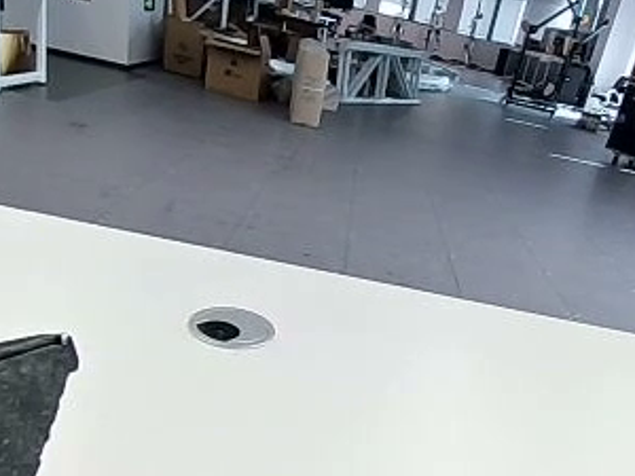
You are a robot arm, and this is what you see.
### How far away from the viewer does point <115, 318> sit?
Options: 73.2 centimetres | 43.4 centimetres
43.4 centimetres

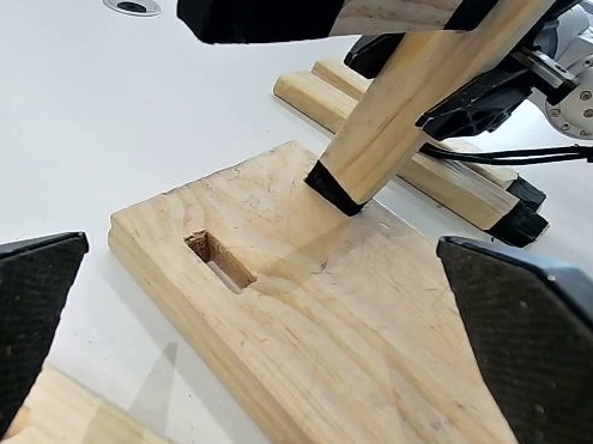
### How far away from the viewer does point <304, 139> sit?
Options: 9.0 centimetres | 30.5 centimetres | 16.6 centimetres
30.5 centimetres

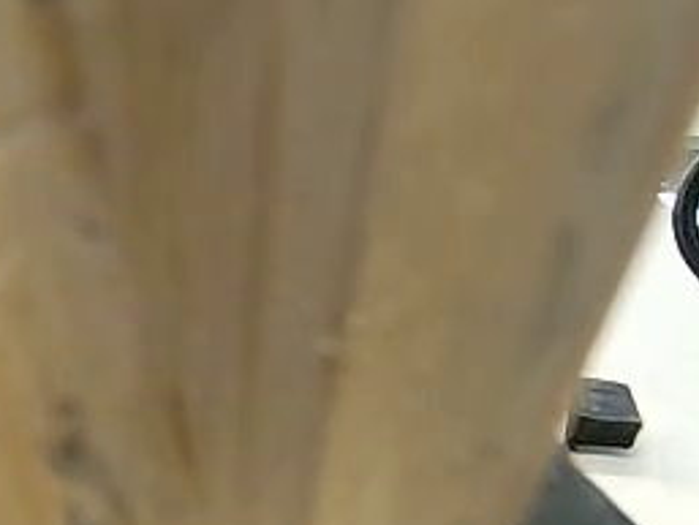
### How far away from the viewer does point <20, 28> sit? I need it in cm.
3.1 centimetres.

